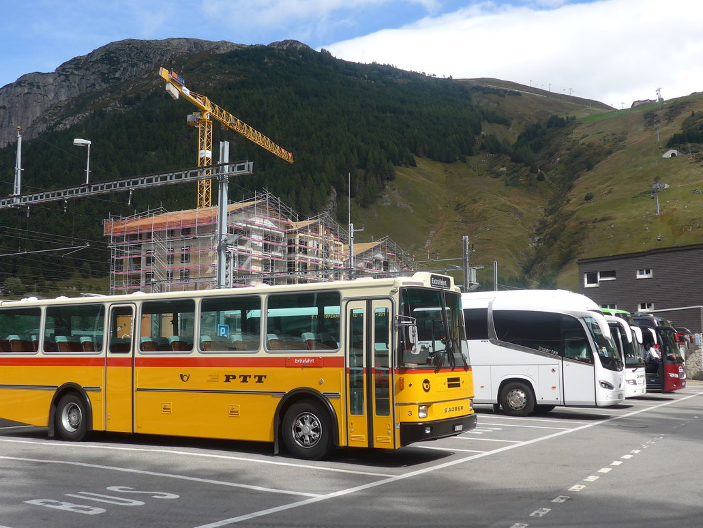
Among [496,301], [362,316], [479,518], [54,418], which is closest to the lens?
[479,518]

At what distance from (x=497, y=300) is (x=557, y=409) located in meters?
4.56

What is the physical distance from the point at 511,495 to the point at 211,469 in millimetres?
4301

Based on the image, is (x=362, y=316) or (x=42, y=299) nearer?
(x=362, y=316)

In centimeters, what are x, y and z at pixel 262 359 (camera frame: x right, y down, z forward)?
(-146, 155, 1188)

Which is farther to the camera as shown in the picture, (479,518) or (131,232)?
(131,232)

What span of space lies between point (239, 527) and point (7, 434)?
34.6ft

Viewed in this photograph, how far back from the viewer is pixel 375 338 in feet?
35.1

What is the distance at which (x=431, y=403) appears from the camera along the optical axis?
10624 millimetres

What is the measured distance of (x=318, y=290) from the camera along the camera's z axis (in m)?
11.5

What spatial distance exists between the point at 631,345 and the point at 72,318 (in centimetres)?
1579

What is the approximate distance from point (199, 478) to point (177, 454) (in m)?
2.52

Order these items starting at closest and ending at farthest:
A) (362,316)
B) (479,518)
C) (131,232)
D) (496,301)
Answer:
(479,518) < (362,316) < (496,301) < (131,232)

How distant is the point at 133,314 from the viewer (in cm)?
1355

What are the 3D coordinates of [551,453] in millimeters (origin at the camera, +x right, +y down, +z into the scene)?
(3325, 3163, 12157)

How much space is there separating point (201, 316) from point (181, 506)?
17.0 ft

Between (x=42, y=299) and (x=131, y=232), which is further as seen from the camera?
(x=131, y=232)

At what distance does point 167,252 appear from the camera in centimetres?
6783

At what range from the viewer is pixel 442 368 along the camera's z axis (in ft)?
36.2

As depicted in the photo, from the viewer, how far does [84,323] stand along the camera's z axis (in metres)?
14.1

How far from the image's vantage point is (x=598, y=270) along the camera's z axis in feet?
199

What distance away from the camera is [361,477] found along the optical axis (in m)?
9.79

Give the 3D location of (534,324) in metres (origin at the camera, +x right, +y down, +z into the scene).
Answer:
(4.93, 1.62, 19.60)
